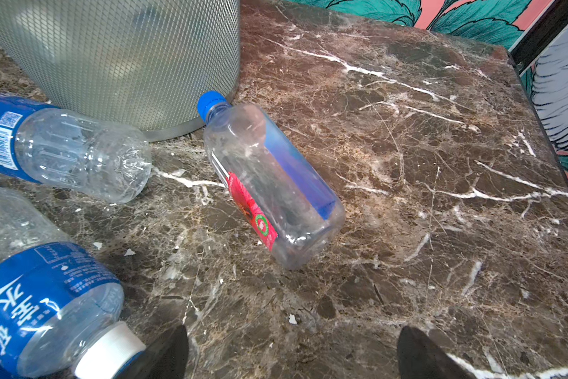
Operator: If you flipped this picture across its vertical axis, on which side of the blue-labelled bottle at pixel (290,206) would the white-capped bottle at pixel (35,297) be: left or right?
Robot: right
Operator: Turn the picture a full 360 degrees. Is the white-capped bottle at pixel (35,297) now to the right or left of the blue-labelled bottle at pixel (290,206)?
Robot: left
